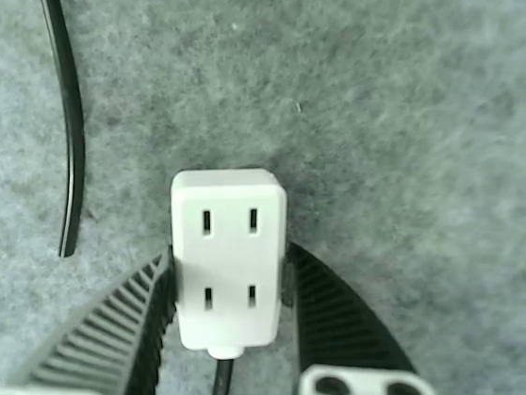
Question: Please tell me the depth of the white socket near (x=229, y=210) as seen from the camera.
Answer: About 10.1cm.

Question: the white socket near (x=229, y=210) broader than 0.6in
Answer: Yes.

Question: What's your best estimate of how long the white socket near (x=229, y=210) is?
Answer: About 5.1cm.

